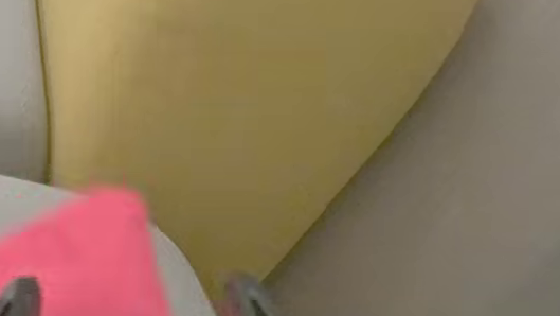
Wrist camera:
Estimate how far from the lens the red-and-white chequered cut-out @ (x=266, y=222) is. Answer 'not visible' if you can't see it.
not visible
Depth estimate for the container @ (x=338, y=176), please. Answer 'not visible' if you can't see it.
not visible
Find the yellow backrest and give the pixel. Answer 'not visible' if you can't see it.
(x=229, y=38)
